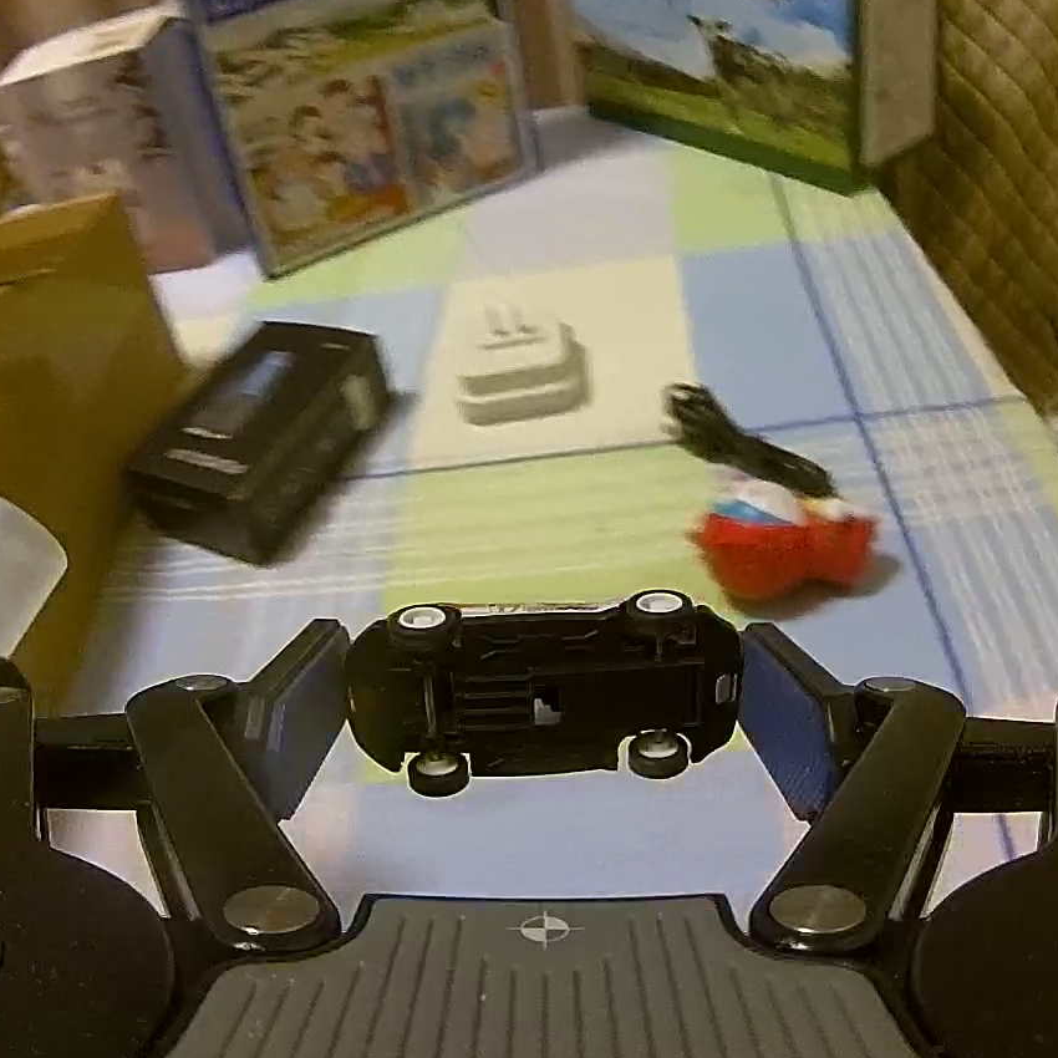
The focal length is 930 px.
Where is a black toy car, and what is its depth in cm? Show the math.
Location: (452, 688)
Endpoints: (349, 705), (738, 681)
Apparent size = sqrt((738 - 349)^2 + (705 - 681)^2) = 390 px
True size: about 5.6 cm
Distance from the camera = focal length * true size / apparent size = 930 * 5.6 / 390 = 13.4 cm
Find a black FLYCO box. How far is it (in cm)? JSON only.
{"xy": [237, 463], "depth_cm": 40.6}
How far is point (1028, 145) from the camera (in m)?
0.720
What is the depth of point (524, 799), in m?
0.310
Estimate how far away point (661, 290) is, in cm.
54.7
